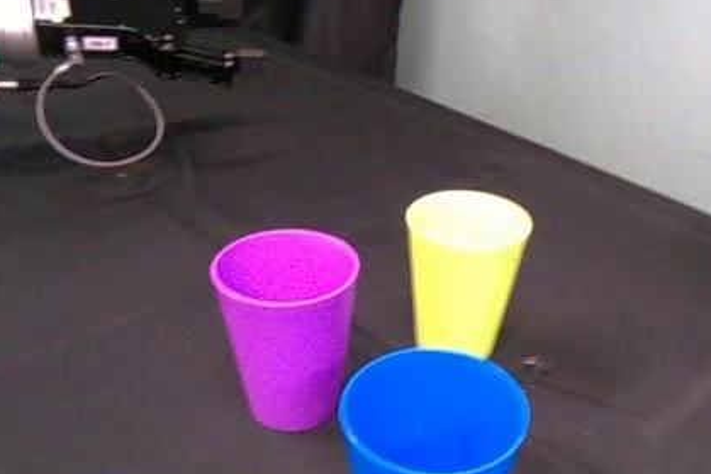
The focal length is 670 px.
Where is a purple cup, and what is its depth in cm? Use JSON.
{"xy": [284, 282], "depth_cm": 32.7}
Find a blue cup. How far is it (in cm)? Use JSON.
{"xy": [435, 418], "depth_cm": 27.0}
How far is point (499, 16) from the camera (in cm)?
96.9
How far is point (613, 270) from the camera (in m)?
0.471
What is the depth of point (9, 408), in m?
0.321
